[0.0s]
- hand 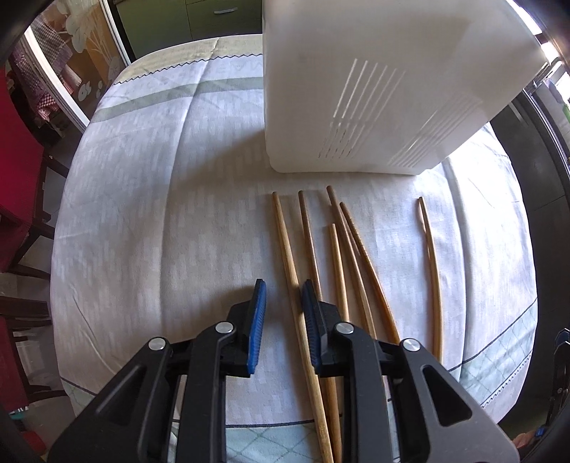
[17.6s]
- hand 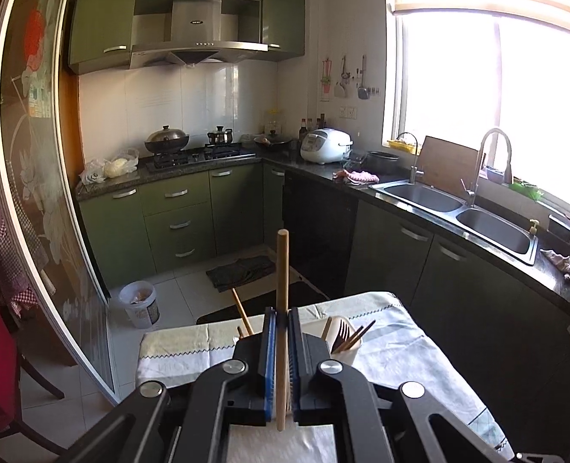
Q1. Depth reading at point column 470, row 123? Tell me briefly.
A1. 114.2 cm or so.

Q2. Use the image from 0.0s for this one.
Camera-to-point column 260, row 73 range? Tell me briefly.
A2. Close to 18.1 cm.

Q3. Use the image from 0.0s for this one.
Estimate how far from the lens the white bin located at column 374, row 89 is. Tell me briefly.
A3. About 7.2 cm.

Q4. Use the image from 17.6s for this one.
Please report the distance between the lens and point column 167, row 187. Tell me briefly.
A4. Estimated at 152.0 cm.

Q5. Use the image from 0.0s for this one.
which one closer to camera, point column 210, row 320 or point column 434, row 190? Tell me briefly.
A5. Should be point column 210, row 320.

